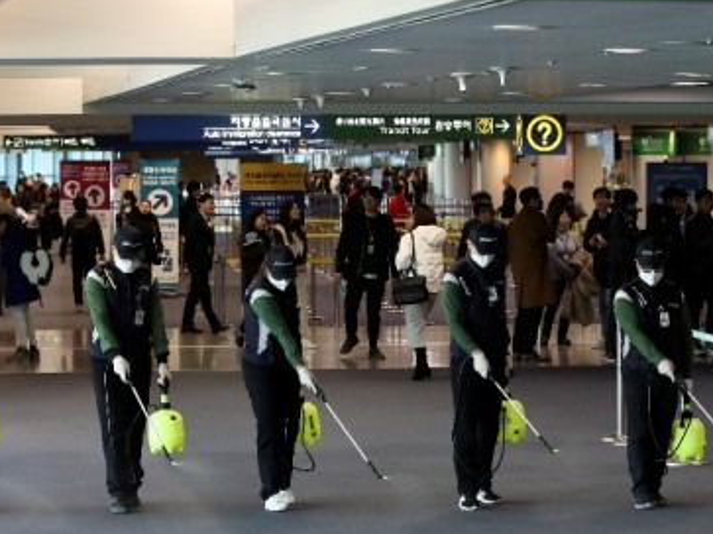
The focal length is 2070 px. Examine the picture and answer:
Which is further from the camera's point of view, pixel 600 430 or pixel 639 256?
pixel 600 430

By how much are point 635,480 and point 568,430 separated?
3.82 m

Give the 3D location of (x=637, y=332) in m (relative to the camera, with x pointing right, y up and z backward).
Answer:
(1.78, -0.42, -13.07)

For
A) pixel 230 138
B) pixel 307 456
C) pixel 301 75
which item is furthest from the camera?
pixel 230 138

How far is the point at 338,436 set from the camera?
16.8 m

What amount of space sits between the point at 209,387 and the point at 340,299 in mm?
10695

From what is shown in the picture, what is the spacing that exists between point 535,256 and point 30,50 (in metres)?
7.98

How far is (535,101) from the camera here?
1036 inches

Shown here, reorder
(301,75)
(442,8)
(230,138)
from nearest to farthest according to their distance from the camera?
(442,8) < (301,75) < (230,138)

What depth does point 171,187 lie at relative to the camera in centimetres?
3294

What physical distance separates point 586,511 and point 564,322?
38.8ft

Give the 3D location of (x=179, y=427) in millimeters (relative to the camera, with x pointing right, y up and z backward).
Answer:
(-1140, -1033, -13396)

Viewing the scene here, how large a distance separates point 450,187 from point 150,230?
3666 cm

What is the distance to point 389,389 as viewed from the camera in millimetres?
20233

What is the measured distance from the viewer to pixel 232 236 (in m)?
54.8

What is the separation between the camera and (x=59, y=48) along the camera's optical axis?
15910 millimetres

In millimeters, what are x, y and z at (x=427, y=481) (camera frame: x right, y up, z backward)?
(496, -1508, -14518)

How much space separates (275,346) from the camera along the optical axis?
13.2 m

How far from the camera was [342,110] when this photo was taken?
2724 cm

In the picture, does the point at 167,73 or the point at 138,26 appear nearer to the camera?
the point at 138,26

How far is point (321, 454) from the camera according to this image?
15.9 metres

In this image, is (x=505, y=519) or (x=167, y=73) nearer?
(x=505, y=519)

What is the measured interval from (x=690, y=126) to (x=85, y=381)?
78.0 feet
